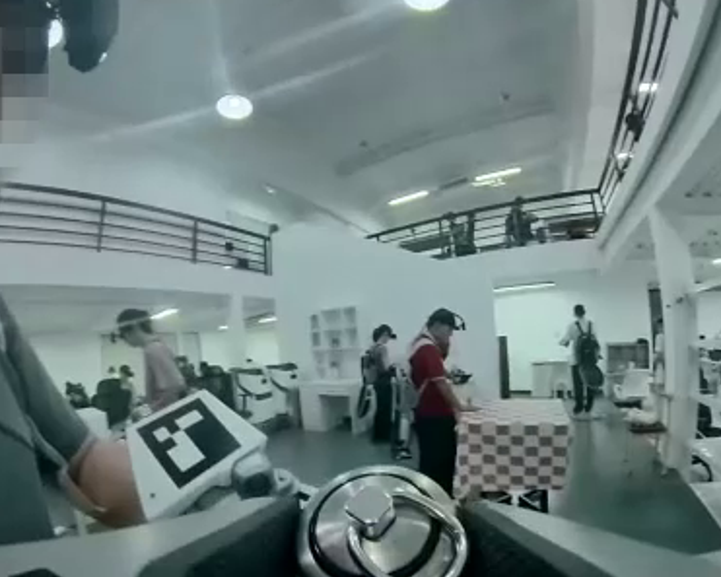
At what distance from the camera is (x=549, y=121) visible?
211.25 inches

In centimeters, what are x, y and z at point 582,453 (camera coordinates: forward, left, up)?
(233.6, -241.8, -167.9)

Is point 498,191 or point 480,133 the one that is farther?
point 498,191

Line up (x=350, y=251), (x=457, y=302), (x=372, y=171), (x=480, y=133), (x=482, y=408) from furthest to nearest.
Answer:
(x=372, y=171) → (x=480, y=133) → (x=350, y=251) → (x=457, y=302) → (x=482, y=408)

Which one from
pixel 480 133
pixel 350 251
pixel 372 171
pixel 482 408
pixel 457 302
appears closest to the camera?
pixel 482 408

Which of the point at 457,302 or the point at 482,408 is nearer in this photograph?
the point at 482,408

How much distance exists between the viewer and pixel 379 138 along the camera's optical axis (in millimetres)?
6261

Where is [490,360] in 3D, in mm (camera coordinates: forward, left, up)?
(3489, -1684, -883)

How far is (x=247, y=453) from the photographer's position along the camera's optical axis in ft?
0.582

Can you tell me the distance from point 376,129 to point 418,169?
1.862 m

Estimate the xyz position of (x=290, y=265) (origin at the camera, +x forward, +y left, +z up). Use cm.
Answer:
(543.4, 127.8, 44.6)

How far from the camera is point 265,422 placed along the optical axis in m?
4.137

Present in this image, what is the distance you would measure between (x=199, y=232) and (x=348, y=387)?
3728 mm

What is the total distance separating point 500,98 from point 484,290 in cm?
398.0

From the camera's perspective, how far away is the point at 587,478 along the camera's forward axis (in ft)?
5.979

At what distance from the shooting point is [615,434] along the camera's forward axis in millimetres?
2608

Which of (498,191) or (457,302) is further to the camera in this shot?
(498,191)

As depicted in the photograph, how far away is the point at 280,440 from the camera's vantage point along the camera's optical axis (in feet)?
12.638

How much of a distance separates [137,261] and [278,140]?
354.2cm

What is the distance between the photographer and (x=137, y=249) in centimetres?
411.0

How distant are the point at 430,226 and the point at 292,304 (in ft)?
10.626

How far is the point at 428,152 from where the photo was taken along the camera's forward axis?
6.739 m

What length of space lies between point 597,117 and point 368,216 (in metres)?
6.298
